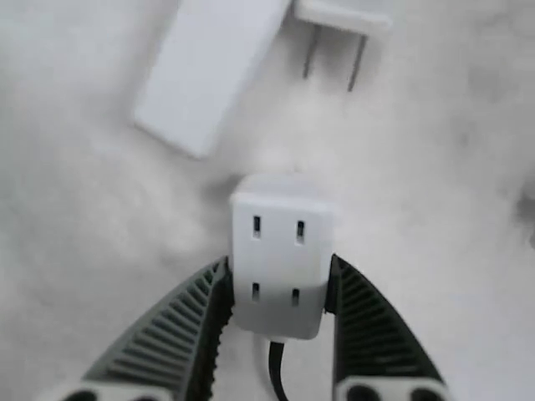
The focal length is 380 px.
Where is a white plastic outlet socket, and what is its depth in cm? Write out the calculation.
Position in the image: (280, 238)
Edge pixels: (230, 258), (331, 258)
Size in the image = 331 - 230 = 101 px
Actual size ≈ 2.8 cm
Depth = focal length × actual size / size in the image = 380 × 2.8 / 101 = 10.5 cm
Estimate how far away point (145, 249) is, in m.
0.118
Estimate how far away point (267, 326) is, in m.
0.112
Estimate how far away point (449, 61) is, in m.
0.095
